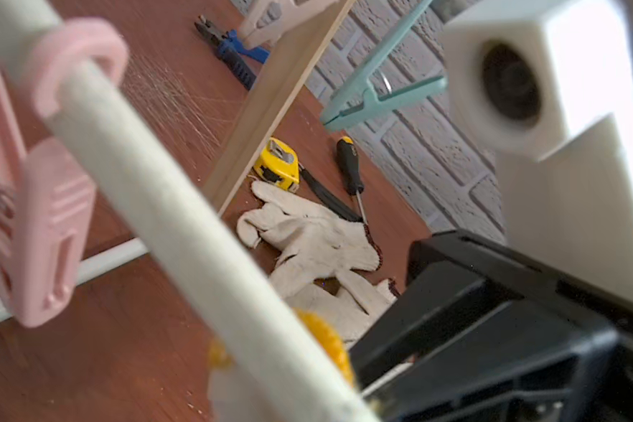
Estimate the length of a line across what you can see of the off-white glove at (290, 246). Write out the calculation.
True size: about 13.7 cm
Endpoints: (236, 223), (350, 271)
Size in the image = sqrt((350 - 236)^2 + (271 - 223)^2) = 124 px
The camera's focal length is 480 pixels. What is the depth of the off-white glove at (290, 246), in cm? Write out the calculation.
Distance from the camera = focal length * true size / size in the image = 480 * 13.7 / 124 = 53.0 cm
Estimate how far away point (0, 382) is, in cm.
29.5
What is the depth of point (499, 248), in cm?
16.9
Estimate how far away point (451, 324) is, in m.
0.15
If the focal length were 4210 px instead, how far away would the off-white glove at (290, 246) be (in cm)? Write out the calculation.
Distance from the camera = focal length * true size / size in the image = 4210 * 13.7 / 124 = 465.1 cm
